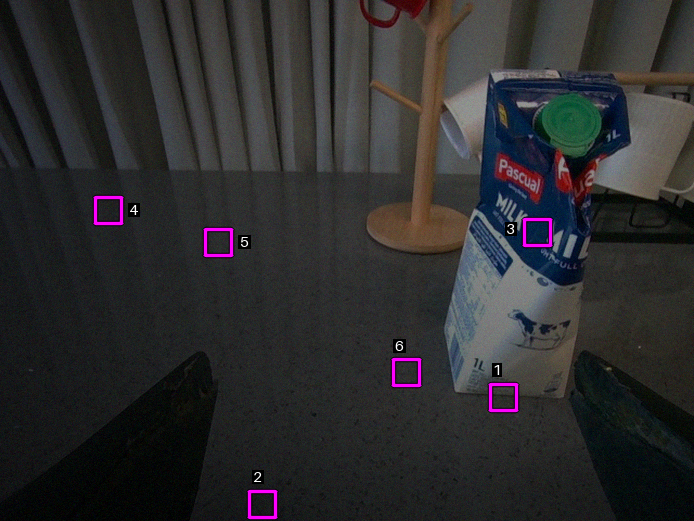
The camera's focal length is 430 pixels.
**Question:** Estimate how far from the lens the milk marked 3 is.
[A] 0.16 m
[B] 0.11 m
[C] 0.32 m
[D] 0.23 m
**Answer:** D

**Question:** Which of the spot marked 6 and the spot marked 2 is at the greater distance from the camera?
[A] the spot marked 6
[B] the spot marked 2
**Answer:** A

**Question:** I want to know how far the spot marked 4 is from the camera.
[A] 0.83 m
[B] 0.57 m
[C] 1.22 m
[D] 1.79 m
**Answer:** B

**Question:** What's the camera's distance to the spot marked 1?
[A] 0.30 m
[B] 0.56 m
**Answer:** A

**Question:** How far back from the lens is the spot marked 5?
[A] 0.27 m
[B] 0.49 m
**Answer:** B

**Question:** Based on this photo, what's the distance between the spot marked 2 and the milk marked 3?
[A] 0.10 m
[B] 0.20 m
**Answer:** B

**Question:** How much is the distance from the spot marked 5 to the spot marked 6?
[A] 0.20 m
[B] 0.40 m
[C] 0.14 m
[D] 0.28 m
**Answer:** D

